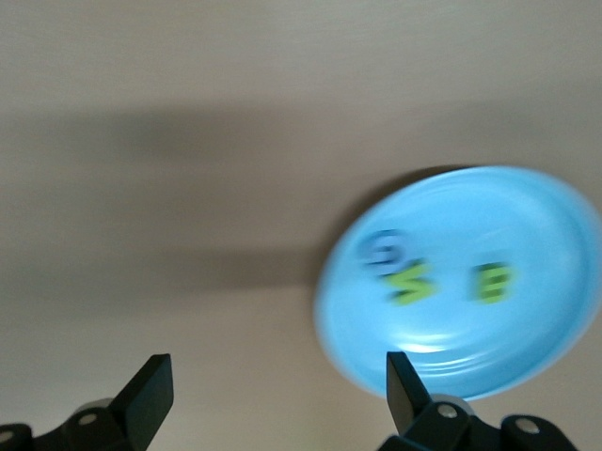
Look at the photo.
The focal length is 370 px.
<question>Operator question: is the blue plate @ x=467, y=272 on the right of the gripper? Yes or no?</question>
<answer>Yes.</answer>
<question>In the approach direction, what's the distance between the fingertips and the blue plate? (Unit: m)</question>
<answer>0.108 m.</answer>
